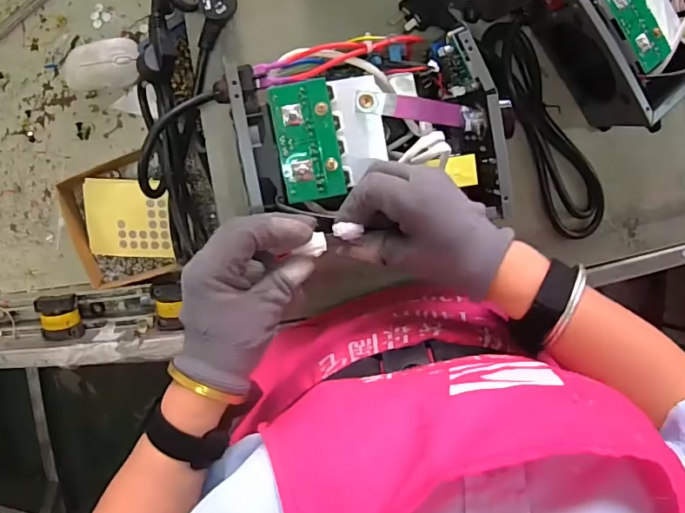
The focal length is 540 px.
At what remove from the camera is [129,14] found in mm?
537

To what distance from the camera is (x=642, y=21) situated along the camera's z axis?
0.397 metres

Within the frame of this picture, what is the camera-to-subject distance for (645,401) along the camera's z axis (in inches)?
12.53

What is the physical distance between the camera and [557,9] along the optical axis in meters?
0.416

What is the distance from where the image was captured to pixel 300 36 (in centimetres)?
48.4

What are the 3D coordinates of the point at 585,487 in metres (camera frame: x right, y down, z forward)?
(0.116, 0.107, 0.214)

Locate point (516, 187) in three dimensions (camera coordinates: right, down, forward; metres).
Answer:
(0.178, -0.067, 0.520)

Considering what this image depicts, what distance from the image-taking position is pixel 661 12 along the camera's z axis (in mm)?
416

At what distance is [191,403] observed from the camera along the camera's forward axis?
0.332 metres

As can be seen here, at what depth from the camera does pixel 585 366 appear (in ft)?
1.080

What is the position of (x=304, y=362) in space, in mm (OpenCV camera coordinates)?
(-29, 84, 418)

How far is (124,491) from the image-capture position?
0.324 m
